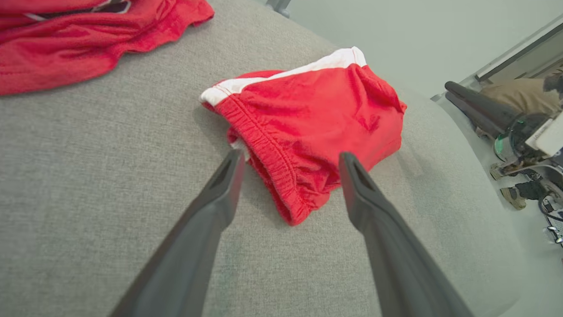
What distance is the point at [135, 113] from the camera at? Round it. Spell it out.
Seventeen centimetres
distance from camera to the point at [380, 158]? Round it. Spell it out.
Twenty-eight centimetres
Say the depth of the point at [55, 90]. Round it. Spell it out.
Fourteen centimetres
